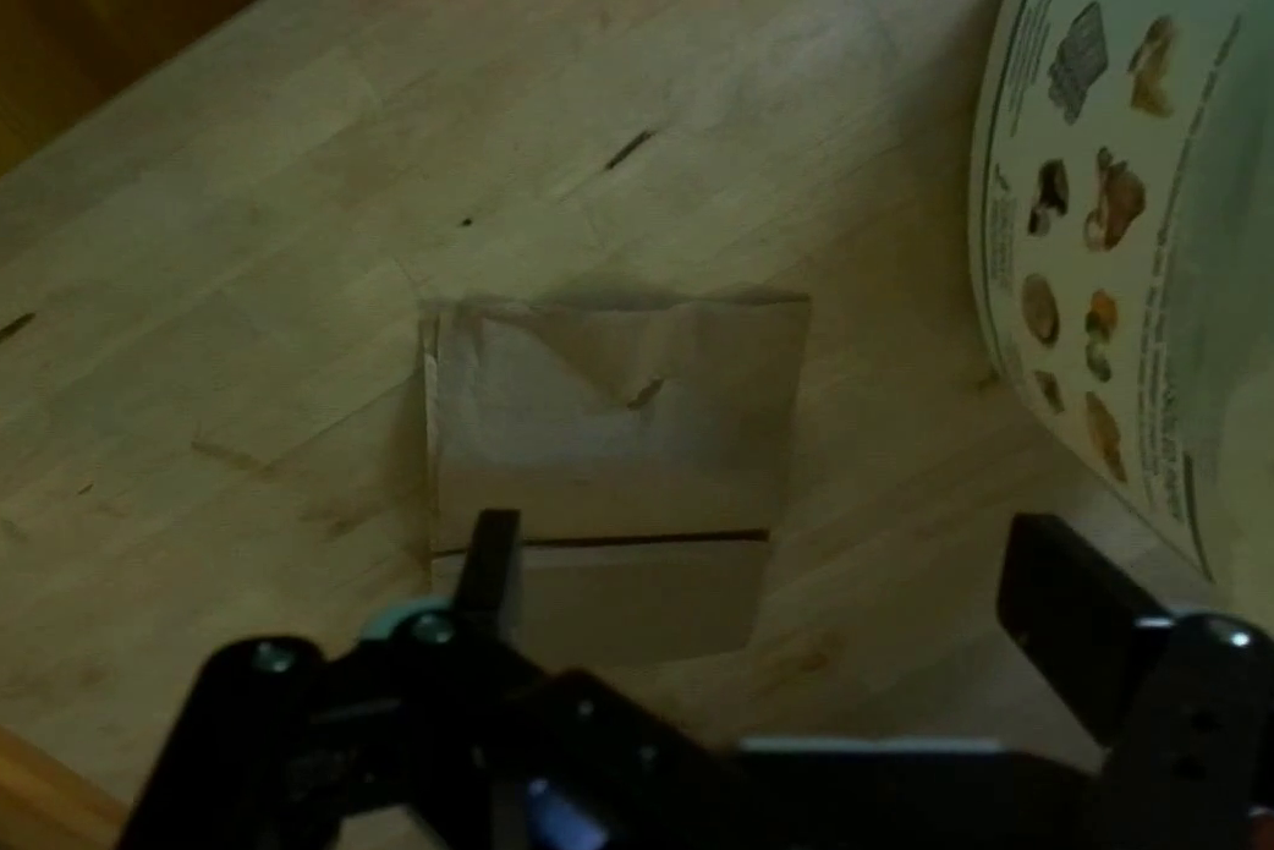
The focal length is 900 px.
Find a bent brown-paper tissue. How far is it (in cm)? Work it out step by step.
Position in the image: (608, 411)
Edge pixels: (430, 484), (785, 479)
Apparent size = √((785 - 430)² + (484 - 479)²) = 355 px
Real size ≈ 16.7 cm
Distance from the camera = focal length × real size / apparent size = 900 × 16.7 / 355 = 42.3 cm
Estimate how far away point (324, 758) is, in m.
0.110
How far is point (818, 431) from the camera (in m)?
0.421
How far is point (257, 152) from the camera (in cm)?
31.1
